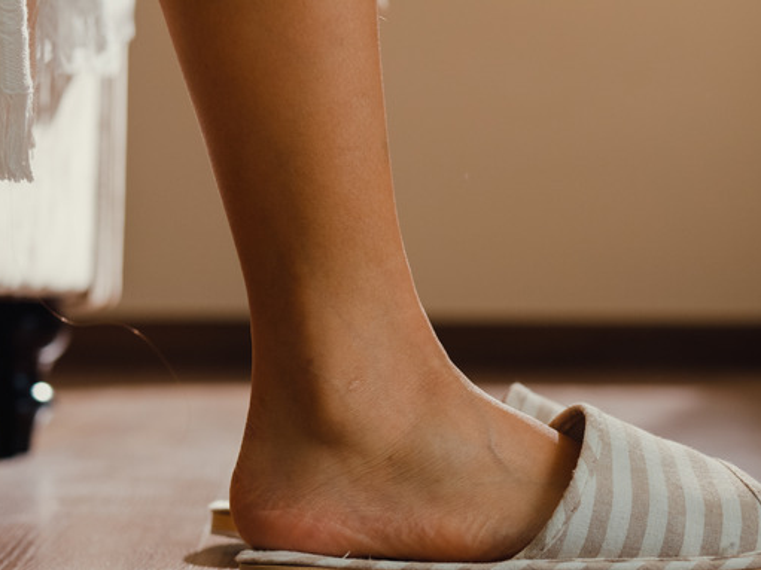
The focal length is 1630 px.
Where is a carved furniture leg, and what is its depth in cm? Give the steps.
Position in the image: (14, 365)
Endpoints: (12, 301), (15, 454)
Size in pixels = sqrt((15 - 12)**2 + (454 - 301)**2) = 153 px
Real size ~ 11.3 cm
Distance from the camera = focal length * real size / size in pixels = 1630 * 11.3 / 153 = 120.4 cm
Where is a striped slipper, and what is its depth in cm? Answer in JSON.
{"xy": [603, 533], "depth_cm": 72.1}
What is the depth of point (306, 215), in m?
0.717
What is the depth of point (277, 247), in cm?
72.3
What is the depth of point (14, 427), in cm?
120.1
